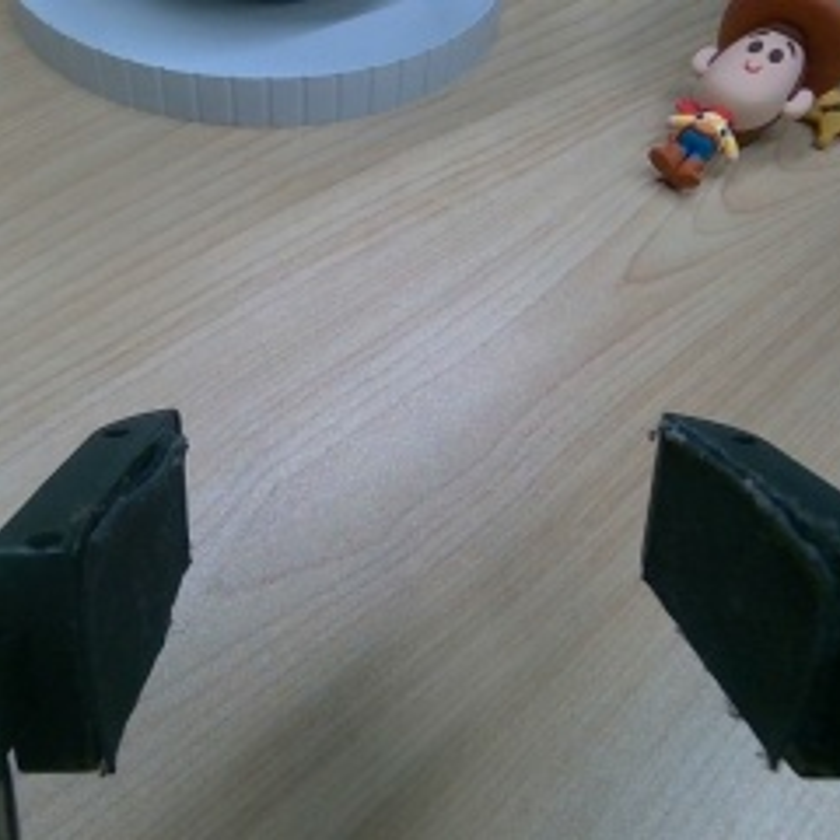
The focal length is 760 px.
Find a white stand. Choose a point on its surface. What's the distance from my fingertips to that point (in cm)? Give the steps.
Where the fingertips would meet: pixel (411, 470), depth ≈ 11.4 cm
White stand: pixel (236, 61), depth ≈ 21.7 cm
Forward = object depth - fingertip depth = 21.7 - 11.4 = 10.3 cm
Right of the fingertips ≈ -4.1 cm
Down from the fingertips ≈ -11.0 cm
Straight-line distance = sqrt(forward^2 + right^2 + down^2) = sqrt(10.3^2 + (-4.1)^2 + (-11.0)^2) = 15.6 cm
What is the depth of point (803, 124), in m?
0.240
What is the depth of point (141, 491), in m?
0.080
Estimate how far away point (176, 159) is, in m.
0.211
